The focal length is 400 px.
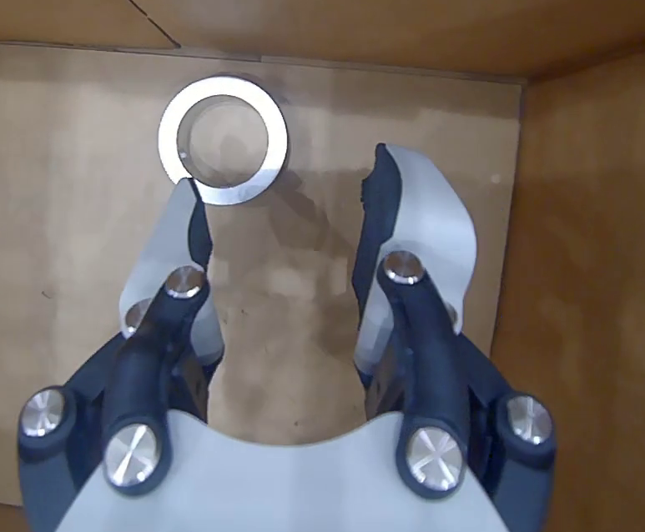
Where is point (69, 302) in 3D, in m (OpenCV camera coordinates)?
(-0.110, 0.016, 0.171)

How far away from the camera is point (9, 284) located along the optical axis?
168mm

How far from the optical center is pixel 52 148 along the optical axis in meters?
0.15

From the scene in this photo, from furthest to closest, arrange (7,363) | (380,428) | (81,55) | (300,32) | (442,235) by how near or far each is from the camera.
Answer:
1. (7,363)
2. (81,55)
3. (300,32)
4. (442,235)
5. (380,428)

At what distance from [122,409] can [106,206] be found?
0.394 ft

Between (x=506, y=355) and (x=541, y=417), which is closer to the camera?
(x=541, y=417)

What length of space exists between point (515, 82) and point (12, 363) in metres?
0.25

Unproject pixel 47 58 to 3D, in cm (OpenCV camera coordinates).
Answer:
(-11.5, -8.4, 14.3)

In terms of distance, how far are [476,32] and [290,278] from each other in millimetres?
116

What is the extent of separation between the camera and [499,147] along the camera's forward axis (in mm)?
166

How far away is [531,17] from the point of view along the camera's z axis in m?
0.09

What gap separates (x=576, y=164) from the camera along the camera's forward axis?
0.13 metres

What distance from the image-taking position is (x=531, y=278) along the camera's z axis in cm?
16.1

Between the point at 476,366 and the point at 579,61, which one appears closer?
the point at 476,366

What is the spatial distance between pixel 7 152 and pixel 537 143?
0.22 meters

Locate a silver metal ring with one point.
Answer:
(222, 142)

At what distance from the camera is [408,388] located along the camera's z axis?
0.245 ft

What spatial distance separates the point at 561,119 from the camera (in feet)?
0.46
